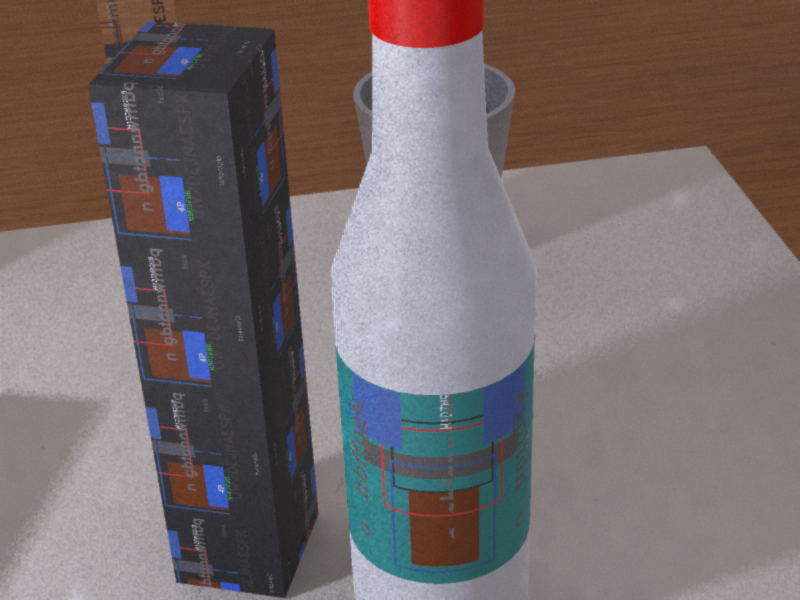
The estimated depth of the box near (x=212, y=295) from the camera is 412 millimeters.
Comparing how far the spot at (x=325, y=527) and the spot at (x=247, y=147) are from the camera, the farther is the spot at (x=325, y=527).
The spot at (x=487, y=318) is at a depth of 378 millimeters.
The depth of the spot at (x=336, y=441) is 551 millimeters.
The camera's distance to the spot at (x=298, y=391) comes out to 471 millimeters.
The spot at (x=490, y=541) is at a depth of 426 millimeters.
